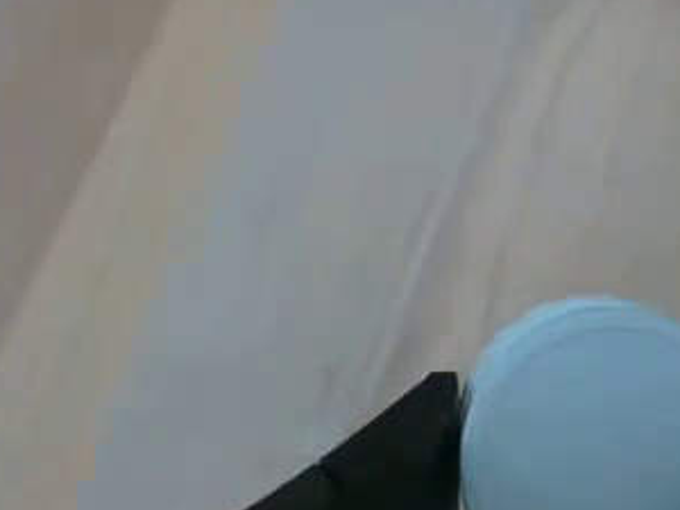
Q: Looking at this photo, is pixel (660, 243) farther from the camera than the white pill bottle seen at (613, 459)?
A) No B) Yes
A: B)
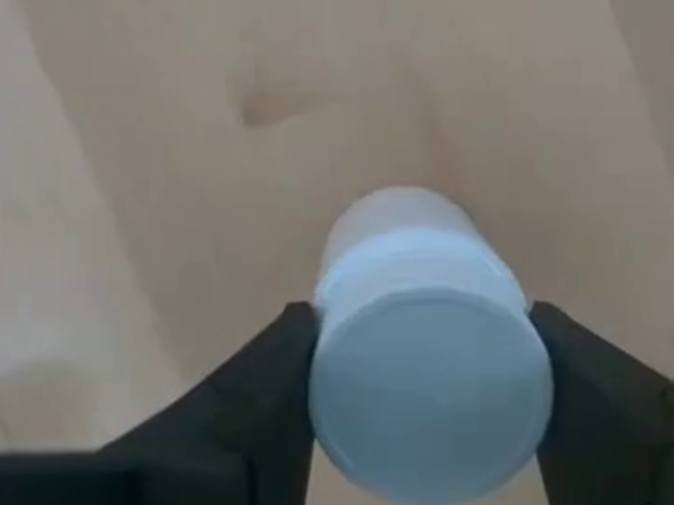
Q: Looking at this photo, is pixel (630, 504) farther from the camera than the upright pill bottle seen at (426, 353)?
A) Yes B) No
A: B)
